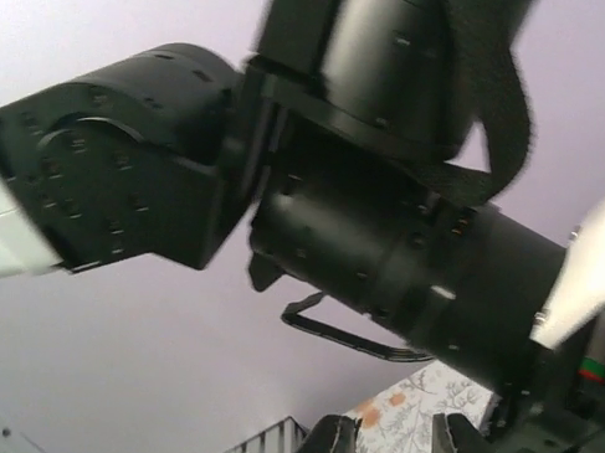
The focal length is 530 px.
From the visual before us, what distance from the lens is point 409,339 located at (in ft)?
0.573

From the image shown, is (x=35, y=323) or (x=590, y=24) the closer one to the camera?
(x=590, y=24)

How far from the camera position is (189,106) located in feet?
0.579

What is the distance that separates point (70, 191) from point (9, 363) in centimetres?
59.4

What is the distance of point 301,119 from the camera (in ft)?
0.587

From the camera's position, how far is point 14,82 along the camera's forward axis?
574 mm

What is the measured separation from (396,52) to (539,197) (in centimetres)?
54.1

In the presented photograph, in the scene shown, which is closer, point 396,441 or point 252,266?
point 252,266

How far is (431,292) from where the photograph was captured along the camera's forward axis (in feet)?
0.531

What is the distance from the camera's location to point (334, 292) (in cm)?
18.4

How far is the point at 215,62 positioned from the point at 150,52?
2.3 centimetres

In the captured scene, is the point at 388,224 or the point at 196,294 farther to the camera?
the point at 196,294

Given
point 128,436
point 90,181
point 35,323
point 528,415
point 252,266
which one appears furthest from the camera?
point 128,436

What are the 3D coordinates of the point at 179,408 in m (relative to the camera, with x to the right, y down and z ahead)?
(-0.156, 0.237, 0.711)

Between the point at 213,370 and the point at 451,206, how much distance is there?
580mm

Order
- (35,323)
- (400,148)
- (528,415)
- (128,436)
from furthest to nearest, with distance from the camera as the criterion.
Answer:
(128,436), (35,323), (400,148), (528,415)

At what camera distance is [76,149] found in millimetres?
174

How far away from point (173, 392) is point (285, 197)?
58.9cm

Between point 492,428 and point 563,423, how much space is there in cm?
3.7

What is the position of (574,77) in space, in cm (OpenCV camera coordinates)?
(30.8, -17.0, 57.0)

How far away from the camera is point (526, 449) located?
14.0cm

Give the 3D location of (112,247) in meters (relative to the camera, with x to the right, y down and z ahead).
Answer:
(-0.062, 0.007, 0.189)

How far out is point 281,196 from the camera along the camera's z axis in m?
0.179
